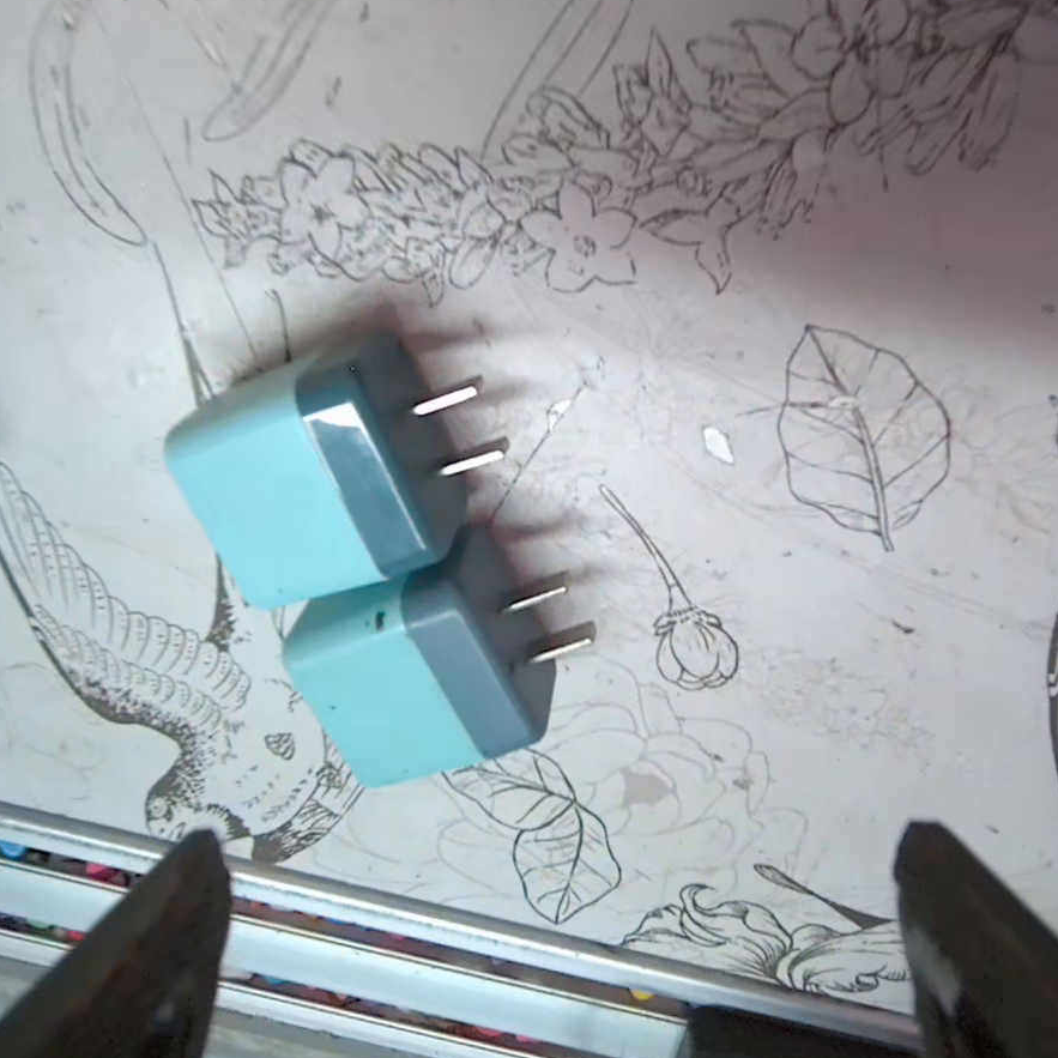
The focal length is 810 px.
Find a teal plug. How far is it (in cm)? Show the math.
Position in the image: (417, 659)
Edge pixels: (319, 719), (540, 618)
Size in the image = √((540 - 319)² + (719 - 618)²) = 243 px
True size ≈ 5.1 cm
Distance from the camera = focal length · true size / size in the image = 810 · 5.1 / 243 = 17.0 cm
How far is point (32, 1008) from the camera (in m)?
0.07
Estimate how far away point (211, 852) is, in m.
0.09
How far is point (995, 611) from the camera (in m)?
0.18
